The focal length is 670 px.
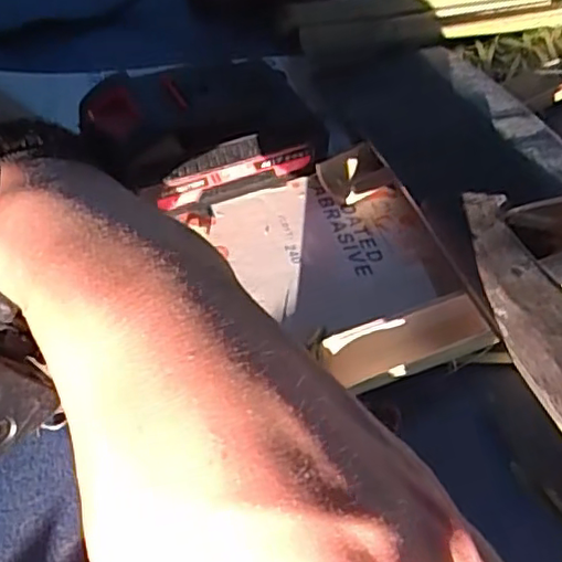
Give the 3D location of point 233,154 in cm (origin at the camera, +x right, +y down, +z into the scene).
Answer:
(-2.3, -6.1, 32.4)

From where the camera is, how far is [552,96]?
40.7cm

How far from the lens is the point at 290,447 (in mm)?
144

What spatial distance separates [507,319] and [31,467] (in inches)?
7.04

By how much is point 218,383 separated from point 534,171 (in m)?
0.24

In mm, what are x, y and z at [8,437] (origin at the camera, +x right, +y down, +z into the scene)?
(-83, 48, 205)

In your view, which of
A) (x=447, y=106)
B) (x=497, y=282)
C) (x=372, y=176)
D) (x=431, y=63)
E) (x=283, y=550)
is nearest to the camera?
(x=283, y=550)

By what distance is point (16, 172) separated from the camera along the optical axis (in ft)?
0.60

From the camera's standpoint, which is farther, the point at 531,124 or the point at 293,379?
the point at 531,124

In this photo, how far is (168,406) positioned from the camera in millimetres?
144

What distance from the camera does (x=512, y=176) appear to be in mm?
326

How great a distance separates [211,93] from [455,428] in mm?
194

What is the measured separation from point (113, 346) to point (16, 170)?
2.64 inches

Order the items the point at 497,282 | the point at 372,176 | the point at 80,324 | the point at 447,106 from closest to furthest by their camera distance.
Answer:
the point at 80,324, the point at 497,282, the point at 372,176, the point at 447,106

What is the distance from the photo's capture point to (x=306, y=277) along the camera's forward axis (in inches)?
12.41

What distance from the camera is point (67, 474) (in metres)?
0.24

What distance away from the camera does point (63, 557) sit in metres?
0.22

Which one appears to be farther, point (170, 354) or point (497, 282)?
point (497, 282)

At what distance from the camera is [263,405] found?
14.9cm

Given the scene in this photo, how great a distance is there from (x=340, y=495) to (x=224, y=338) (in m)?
0.04

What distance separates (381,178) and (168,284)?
0.21 m

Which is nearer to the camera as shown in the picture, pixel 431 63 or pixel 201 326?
pixel 201 326

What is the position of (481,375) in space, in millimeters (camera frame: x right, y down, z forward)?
(85, 40, 286)
